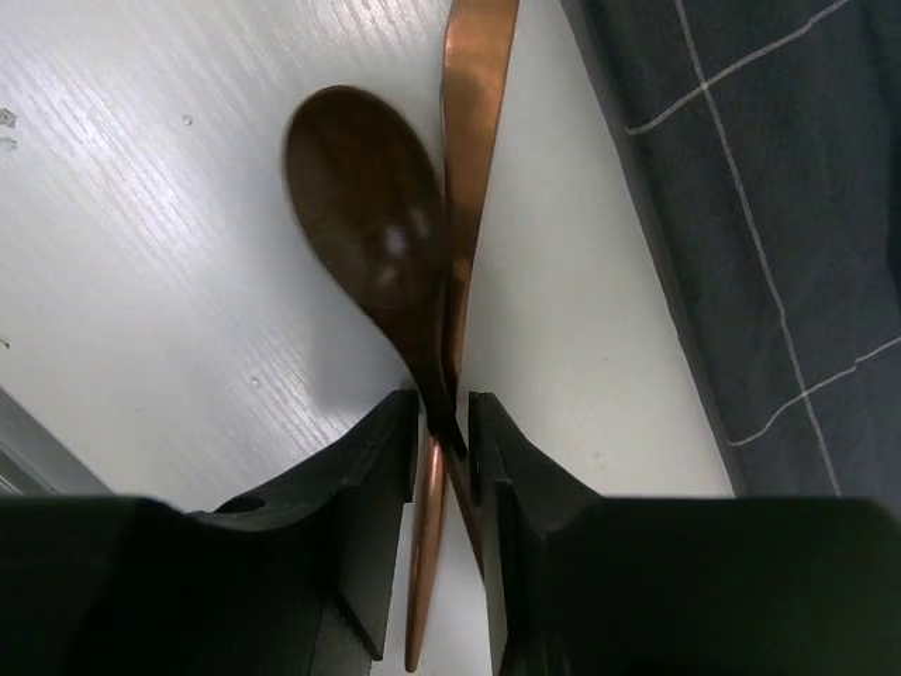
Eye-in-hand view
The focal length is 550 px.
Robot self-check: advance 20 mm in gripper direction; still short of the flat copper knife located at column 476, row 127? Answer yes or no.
Yes

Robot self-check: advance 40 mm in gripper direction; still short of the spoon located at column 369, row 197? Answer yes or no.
No

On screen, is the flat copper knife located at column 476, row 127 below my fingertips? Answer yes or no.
No.

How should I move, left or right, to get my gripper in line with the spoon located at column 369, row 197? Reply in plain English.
Horizontally, the spoon located at column 369, row 197 is offset from the gripper to the left.

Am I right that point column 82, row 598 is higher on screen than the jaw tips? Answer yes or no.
No.

